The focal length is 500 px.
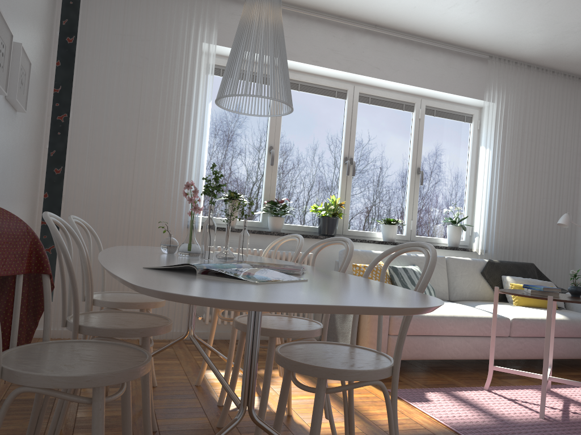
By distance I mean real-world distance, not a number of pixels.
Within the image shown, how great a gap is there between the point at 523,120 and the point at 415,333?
290 centimetres

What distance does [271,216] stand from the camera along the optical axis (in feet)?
14.4

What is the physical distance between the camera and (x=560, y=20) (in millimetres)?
4237

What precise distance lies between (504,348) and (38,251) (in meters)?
3.37

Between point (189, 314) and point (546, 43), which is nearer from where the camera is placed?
point (189, 314)

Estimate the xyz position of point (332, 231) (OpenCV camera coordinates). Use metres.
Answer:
(0.38, 0.05, 4.55)

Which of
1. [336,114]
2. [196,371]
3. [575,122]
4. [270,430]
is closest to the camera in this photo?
[270,430]

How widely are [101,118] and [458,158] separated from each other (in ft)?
11.6

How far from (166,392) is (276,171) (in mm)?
2397

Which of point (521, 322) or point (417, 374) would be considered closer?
point (417, 374)

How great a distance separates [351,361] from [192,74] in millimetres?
3081

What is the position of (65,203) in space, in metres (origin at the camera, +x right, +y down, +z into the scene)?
(-1.68, -0.17, 3.76)

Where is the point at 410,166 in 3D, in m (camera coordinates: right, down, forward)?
(1.21, -0.61, 5.09)

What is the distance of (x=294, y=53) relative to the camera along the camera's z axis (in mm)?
4422

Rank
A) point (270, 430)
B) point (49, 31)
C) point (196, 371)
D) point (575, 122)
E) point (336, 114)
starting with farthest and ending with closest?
point (575, 122) > point (336, 114) > point (49, 31) > point (196, 371) > point (270, 430)

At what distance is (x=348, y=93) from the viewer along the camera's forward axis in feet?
15.9

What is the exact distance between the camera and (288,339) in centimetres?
245

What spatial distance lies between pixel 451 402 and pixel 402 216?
2.43 metres

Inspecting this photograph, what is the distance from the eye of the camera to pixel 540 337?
3.93m

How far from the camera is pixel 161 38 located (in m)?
3.95

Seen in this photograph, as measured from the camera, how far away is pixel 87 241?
3.78 meters

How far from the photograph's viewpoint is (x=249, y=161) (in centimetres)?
455
